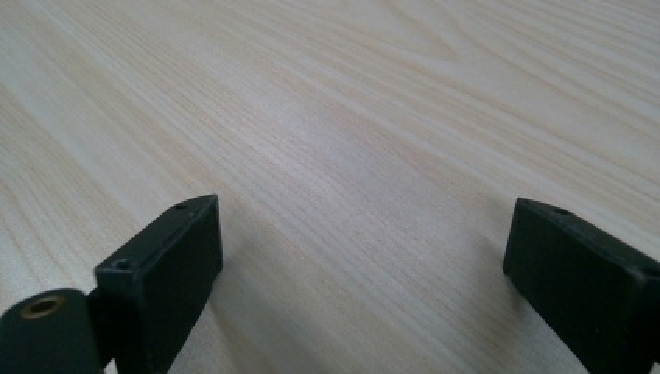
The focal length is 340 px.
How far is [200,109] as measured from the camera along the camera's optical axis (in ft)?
0.427

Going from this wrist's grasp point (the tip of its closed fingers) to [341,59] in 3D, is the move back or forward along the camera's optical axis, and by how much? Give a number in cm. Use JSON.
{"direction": "forward", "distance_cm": 3.1}

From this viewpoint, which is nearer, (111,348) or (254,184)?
(111,348)

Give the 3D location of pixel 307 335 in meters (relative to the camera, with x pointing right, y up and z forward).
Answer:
(-0.006, -0.041, 0.092)

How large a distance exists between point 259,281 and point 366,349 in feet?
0.117

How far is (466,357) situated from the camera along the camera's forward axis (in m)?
0.089

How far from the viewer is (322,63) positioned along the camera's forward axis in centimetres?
14.2

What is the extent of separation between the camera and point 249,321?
9.4 centimetres

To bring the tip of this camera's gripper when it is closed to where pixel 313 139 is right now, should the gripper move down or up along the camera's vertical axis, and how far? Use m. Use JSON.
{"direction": "up", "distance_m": 0.024}

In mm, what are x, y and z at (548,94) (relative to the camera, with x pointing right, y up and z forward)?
(87, 37, 134)

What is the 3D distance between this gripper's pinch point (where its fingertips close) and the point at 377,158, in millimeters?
20

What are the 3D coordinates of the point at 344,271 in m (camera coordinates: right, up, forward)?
(0.005, -0.025, 0.100)

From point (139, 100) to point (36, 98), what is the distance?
4.2 centimetres

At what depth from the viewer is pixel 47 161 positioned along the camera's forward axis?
0.119 metres

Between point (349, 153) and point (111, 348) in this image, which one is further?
point (349, 153)

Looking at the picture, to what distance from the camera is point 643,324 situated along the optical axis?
0.055 m

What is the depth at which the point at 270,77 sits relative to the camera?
0.454 ft

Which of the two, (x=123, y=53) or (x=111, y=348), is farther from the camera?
(x=123, y=53)

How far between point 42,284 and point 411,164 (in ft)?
0.395

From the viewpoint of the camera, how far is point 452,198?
0.112 m

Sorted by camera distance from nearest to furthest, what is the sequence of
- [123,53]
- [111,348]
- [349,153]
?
[111,348] → [349,153] → [123,53]

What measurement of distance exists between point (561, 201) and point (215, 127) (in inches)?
4.85

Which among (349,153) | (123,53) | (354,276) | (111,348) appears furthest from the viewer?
(123,53)

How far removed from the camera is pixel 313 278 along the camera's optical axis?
0.326 ft

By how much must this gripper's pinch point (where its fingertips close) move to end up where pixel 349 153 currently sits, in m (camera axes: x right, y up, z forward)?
(-0.002, 0.018, 0.008)

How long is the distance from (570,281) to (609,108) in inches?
3.94

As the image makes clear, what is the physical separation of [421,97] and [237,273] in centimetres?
9.4
